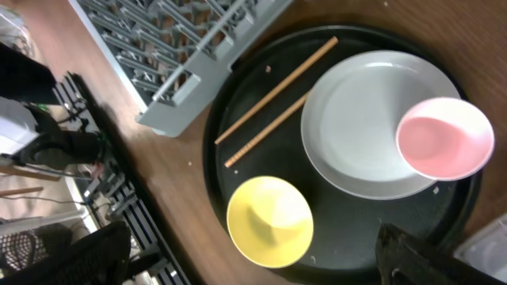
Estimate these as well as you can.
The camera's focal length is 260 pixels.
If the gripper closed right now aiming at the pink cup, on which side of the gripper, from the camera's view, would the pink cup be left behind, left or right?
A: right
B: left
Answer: A
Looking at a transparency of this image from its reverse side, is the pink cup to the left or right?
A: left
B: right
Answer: A
